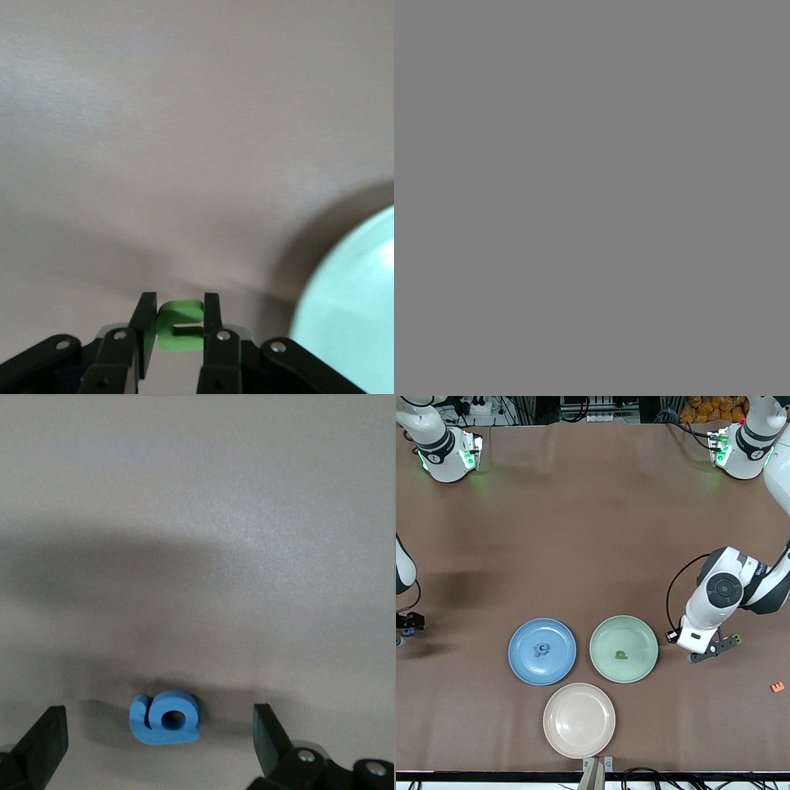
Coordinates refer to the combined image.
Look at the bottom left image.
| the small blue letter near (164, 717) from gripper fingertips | 0.8 centimeters |
